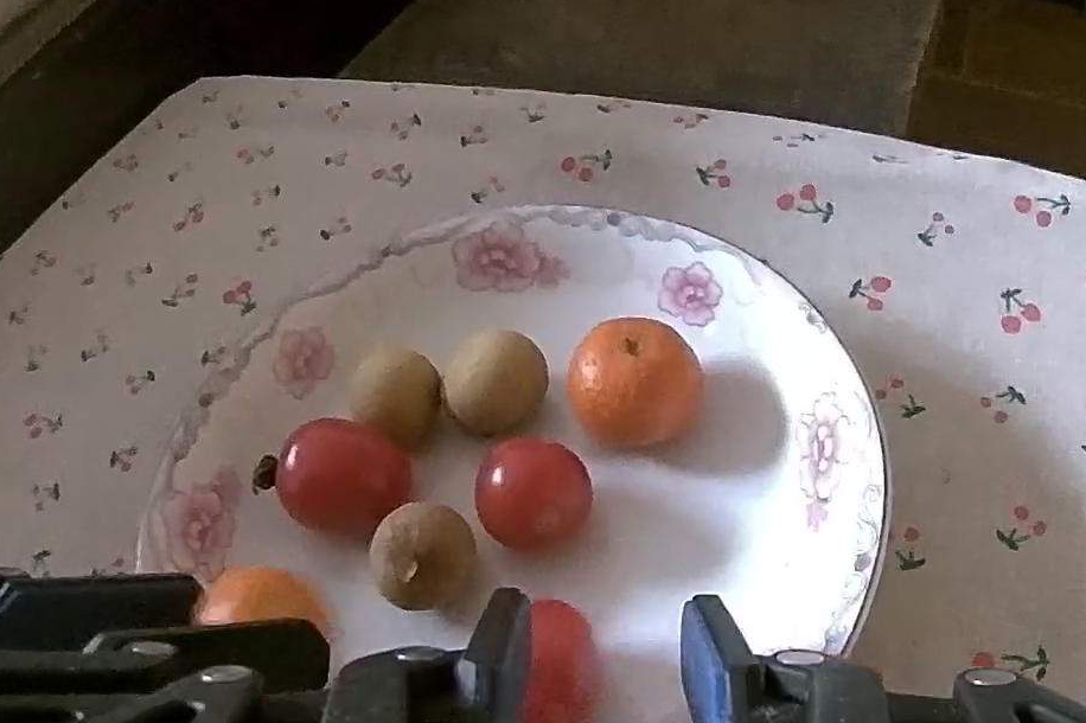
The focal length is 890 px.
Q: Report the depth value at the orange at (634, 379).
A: About 217 millimetres
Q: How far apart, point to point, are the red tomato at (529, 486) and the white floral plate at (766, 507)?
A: About 58 millimetres
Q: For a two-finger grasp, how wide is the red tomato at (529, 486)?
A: About 29 millimetres
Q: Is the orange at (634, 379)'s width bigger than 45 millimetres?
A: Nope
